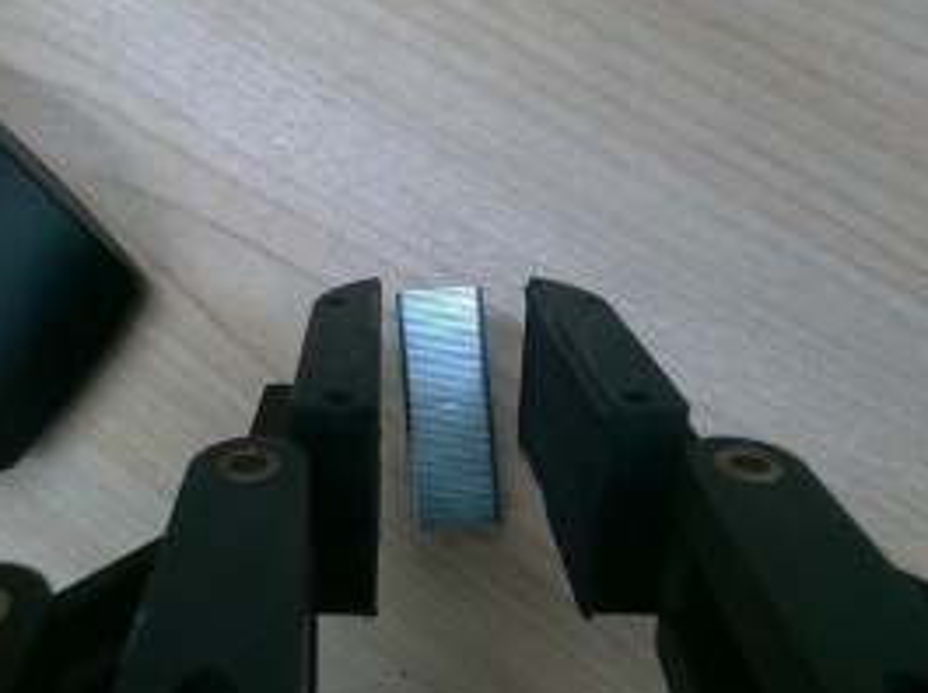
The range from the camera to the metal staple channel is 4 inches.
